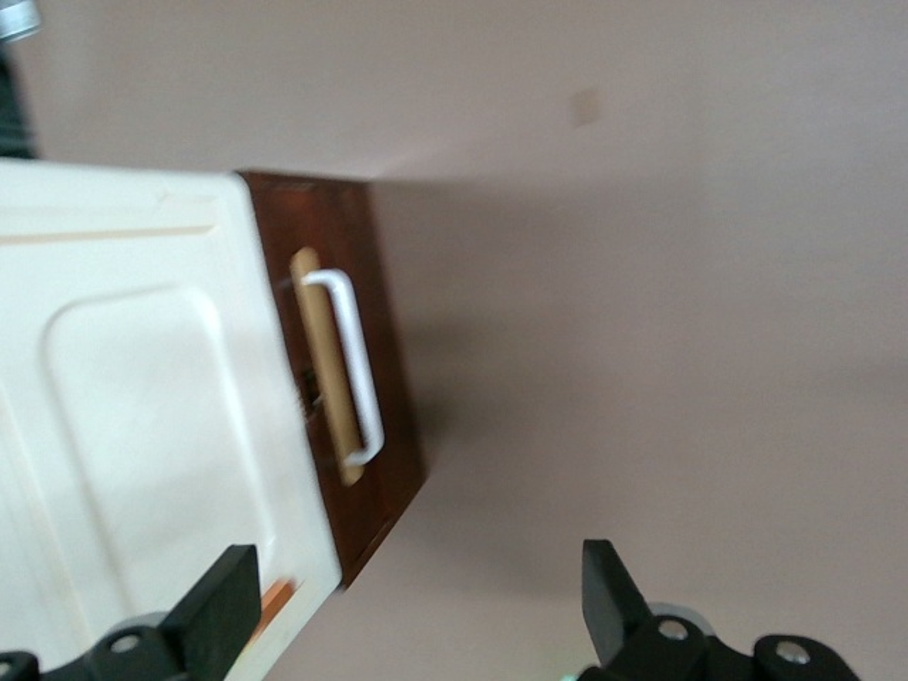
Seen from the wrist camera, the handle at pixel (x=355, y=369) is offset from the fingertips by 73 mm to the left.
Depth-wise, along the approach, the handle at pixel (x=355, y=369) lies in front of the fingers by 302 mm.
